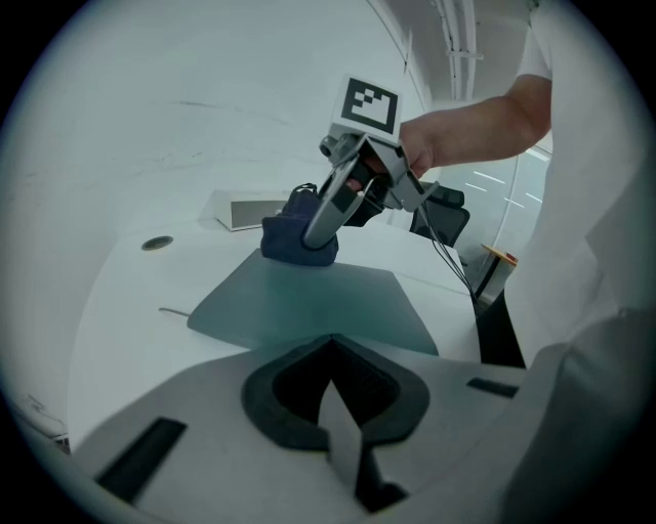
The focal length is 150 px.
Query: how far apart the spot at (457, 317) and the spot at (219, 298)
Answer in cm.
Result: 28.2
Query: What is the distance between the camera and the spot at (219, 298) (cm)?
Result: 12.6
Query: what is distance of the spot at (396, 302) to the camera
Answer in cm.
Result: 16.8
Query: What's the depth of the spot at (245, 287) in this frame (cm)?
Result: 14.7
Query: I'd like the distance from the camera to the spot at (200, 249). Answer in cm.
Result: 22.0
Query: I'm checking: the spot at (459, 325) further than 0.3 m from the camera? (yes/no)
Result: no
